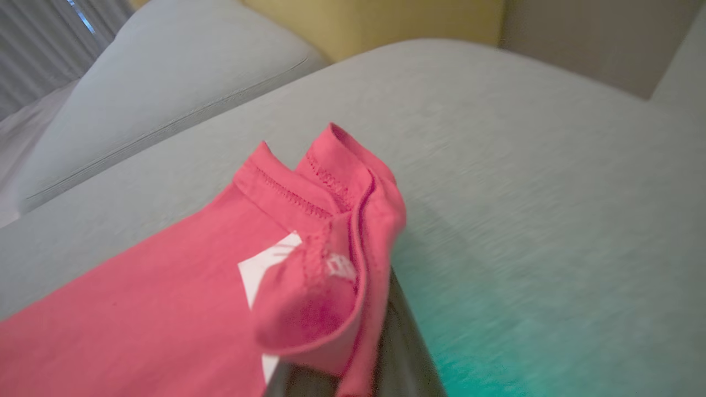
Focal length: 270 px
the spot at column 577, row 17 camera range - 14.9in.
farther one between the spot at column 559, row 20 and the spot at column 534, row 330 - The spot at column 559, row 20.
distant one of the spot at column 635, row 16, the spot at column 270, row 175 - The spot at column 635, row 16.
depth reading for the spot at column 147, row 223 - 7.0in.
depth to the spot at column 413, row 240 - 5.2in.
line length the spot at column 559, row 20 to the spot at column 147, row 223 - 23.3in.
